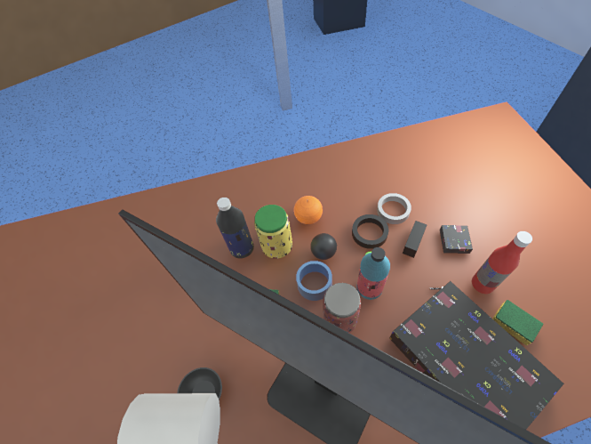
(1) Pixel (300, 177) vs the bottle at pixel (500, 264): is the first one nearer the camera?
Solution: no
(2) The box at pixel (475, 357) vs pixel (386, 318): is the first one nearer the camera?
Solution: yes
(3) Pixel (415, 355) vs pixel (35, 153): is the first one nearer the camera?
Solution: yes
(4) The jar at pixel (273, 230) vs pixel (181, 205): is the first one nearer the camera?
Solution: yes
(5) Could you estimate how far pixel (320, 398) is from the camera? (in cm)
Solution: 76
(6) I need to know: is pixel (541, 371) over 30 cm from the camera?
Solution: yes
